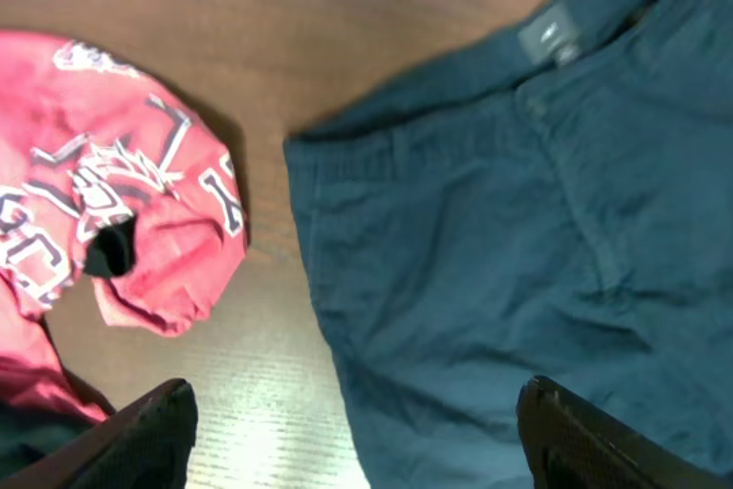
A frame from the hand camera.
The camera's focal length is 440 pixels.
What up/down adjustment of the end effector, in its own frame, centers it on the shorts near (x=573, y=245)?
down by 0.084 m
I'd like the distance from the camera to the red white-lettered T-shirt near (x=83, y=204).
0.279 m
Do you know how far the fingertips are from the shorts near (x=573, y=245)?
0.312 m
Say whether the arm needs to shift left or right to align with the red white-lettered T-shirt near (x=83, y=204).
left
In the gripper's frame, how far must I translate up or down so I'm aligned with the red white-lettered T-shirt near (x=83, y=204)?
down by 0.027 m
